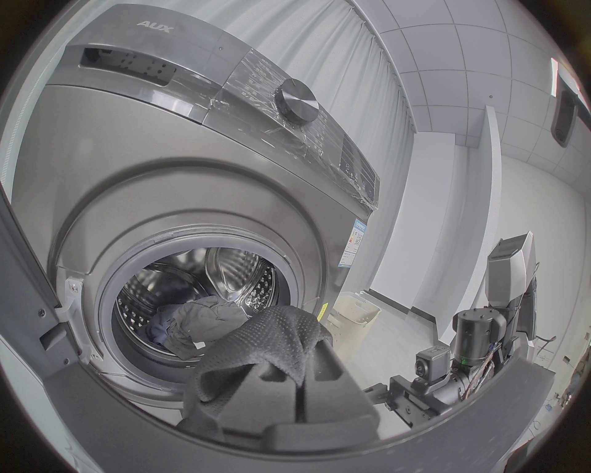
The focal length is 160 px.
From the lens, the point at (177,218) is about 13.8 cm away.
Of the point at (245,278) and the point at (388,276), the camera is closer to the point at (245,278).
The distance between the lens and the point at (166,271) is 37.4 cm.
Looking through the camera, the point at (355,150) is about 26.4 cm away.
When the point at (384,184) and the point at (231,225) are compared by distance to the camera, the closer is the point at (231,225).
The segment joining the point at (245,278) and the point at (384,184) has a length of 173.3 cm.
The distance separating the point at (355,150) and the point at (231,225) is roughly 25.3 cm.
